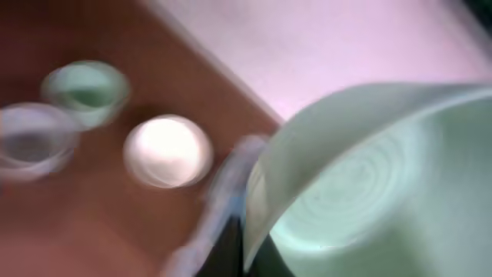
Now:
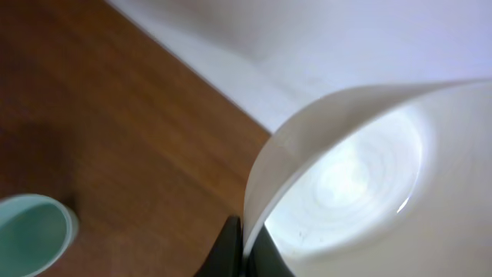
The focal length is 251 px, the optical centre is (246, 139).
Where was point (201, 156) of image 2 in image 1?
[208, 87]
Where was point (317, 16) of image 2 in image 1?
out of view
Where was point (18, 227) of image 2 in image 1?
[83, 96]
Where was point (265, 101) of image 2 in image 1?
[256, 54]
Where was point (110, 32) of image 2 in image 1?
out of view
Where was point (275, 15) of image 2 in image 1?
out of view
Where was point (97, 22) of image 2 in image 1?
out of view
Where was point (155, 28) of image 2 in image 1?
out of view
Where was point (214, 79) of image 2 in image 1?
[218, 38]
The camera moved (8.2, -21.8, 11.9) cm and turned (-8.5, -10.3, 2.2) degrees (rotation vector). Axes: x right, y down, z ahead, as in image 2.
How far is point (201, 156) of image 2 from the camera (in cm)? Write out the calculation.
Match in image 1: (208, 87)
Lens distortion: small
With the camera's turn undone = (208, 87) rotated by (8.5, 10.3, -2.2) degrees = (250, 48)
Parallax in y = 48 − 156 = -108 px
Pixels from centre = 48 − 139 = -91 px
Depth = (focal length × move down − pixels from centre × move ahead) ÷ parallax = (251 × (-21.8) − (-91) × 11.9) ÷ (-108) = (-5471.8 − (-1082.9)) ÷ (-108) = -4388.9 ÷ (-108) = 40.6 cm
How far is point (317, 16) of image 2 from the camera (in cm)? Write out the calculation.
Match in image 1: out of view, so can't triangulate
Depth ≈ 26.0 cm
